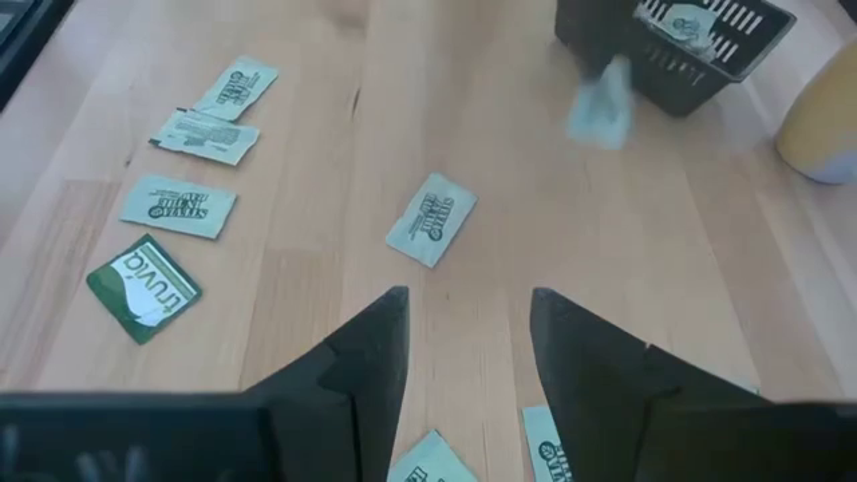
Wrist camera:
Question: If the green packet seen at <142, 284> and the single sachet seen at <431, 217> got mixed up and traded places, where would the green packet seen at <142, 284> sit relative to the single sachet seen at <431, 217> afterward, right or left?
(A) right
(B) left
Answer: A

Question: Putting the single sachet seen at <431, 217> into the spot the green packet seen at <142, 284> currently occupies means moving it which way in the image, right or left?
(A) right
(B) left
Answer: B

